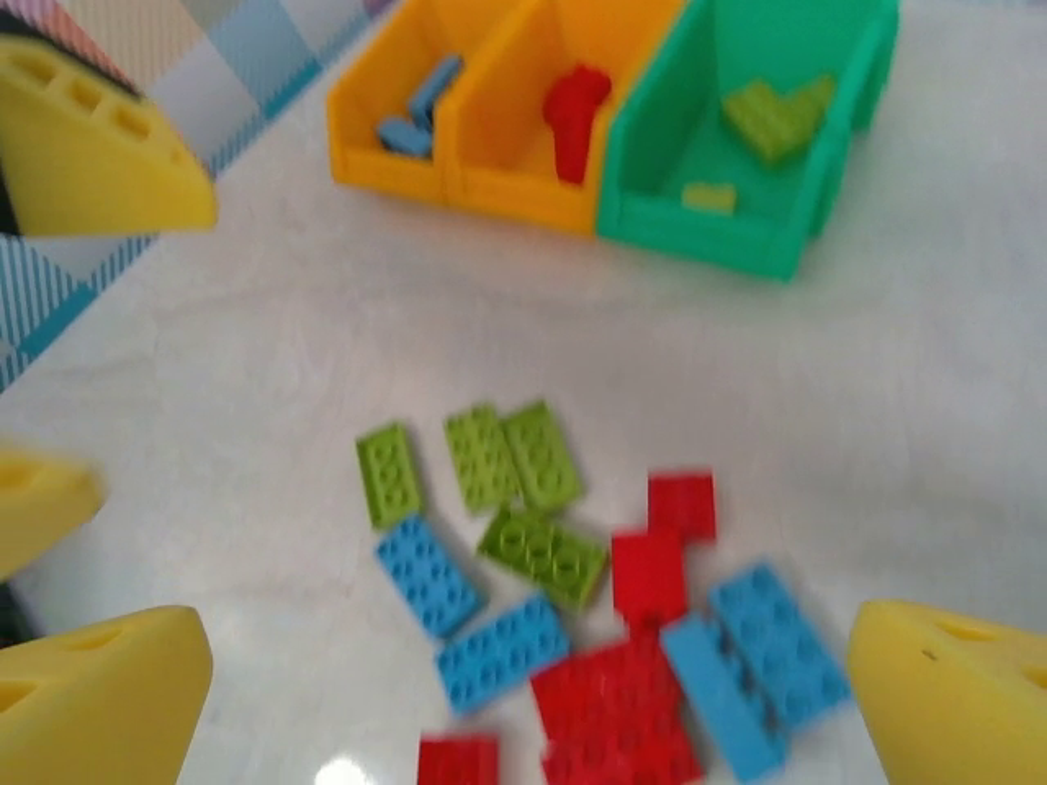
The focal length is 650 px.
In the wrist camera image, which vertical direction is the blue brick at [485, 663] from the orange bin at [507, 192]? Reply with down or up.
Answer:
Down.
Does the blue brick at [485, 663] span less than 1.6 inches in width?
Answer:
Yes.
